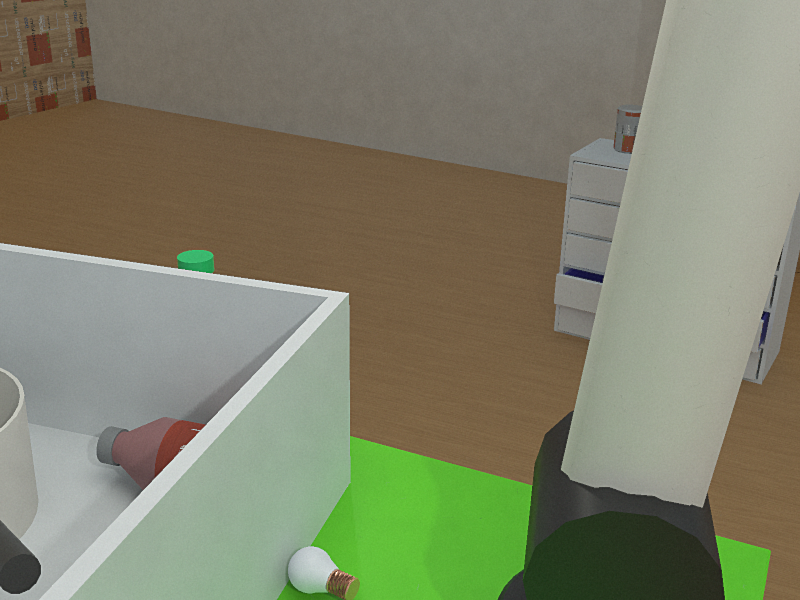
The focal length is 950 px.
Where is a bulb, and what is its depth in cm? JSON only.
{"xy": [320, 574], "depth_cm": 64.3}
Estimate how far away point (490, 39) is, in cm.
376.8
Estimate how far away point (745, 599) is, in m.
0.661
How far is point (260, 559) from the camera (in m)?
0.615
